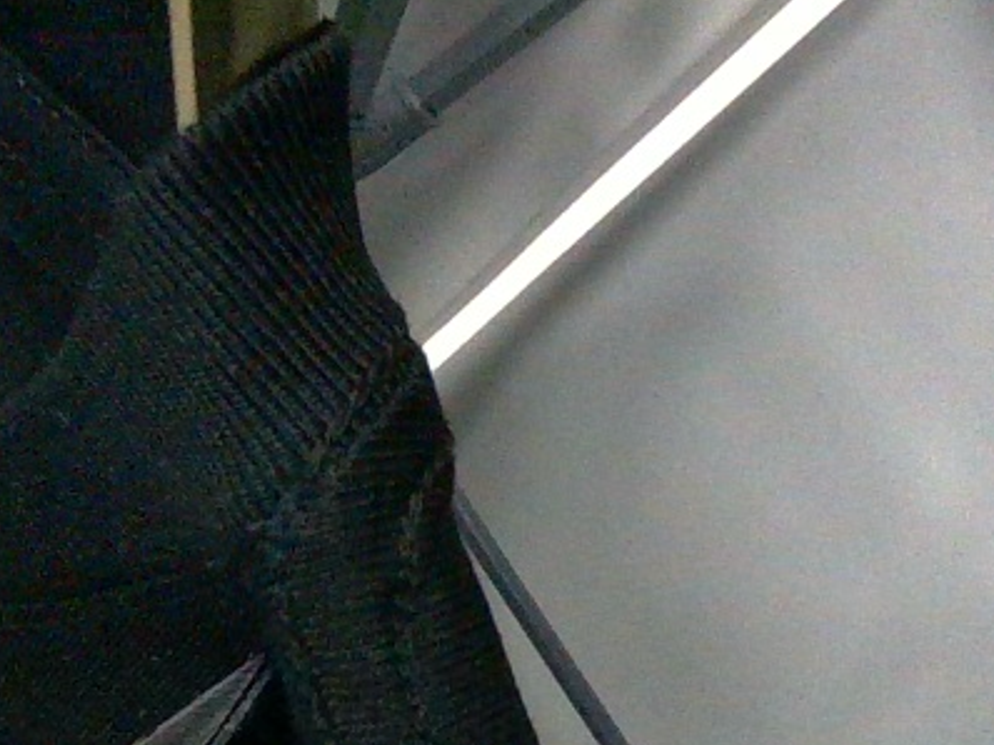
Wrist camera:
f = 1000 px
which way to nudge the arm for the black ribbed collar at 320,476, left or right
Answer in a sentence.
Answer: That's left.
Is the black ribbed collar at 320,476 higher or lower than the gripper's aim point in the wrist camera, and by what distance (centimetres)? Tell me briefly.
Answer: Should be 3.0 cm up.
How far off is the black ribbed collar at 320,476 from whoever took this picture (centimetres)? Answer in a sentence.
Answer: The black ribbed collar at 320,476 sits about 7.9 cm away.
